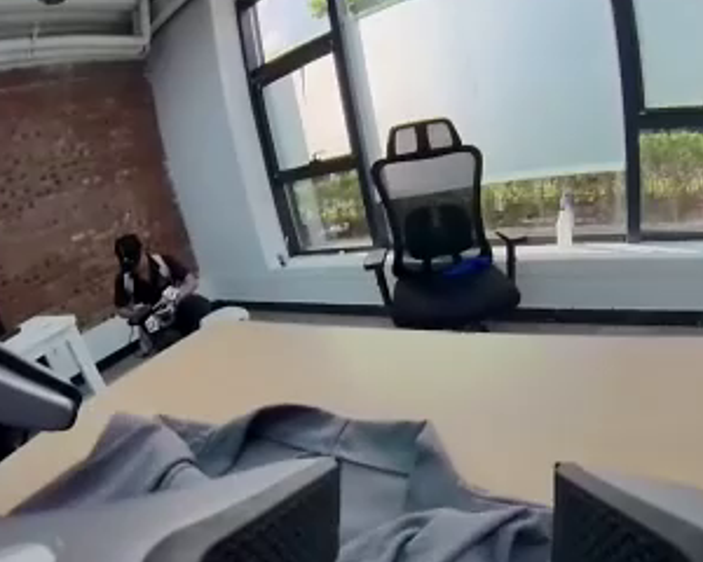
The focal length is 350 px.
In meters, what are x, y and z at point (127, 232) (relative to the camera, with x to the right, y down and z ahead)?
(-1.994, -0.424, 3.035)

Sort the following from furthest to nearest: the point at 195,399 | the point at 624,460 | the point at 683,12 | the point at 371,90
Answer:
the point at 371,90 → the point at 683,12 → the point at 195,399 → the point at 624,460

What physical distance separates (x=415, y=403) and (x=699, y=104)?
6.675ft

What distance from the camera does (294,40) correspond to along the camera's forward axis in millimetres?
2392

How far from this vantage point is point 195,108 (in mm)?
2785

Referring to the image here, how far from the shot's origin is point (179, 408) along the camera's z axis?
41.7cm

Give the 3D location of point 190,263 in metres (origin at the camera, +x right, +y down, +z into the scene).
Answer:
(-1.594, -0.177, 3.514)

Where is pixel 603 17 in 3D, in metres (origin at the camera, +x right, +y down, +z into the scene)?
(1.163, -1.367, 1.235)

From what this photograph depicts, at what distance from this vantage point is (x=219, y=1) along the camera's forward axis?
2367 millimetres

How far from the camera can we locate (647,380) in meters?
0.228

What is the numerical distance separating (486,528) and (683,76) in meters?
2.107

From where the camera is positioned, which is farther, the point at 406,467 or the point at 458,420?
the point at 458,420

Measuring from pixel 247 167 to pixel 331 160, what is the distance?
2.256 feet

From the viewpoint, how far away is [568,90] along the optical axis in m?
1.485

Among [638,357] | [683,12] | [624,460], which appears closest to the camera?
[624,460]

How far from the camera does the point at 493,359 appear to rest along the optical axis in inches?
13.27

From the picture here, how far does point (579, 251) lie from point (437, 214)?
0.790m

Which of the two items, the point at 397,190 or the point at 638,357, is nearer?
the point at 638,357

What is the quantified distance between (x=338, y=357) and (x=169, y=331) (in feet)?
7.256

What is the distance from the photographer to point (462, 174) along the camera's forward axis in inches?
59.99

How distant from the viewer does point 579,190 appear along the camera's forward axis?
163.9 centimetres

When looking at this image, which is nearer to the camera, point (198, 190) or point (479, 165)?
point (479, 165)

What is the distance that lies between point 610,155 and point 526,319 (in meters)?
1.027
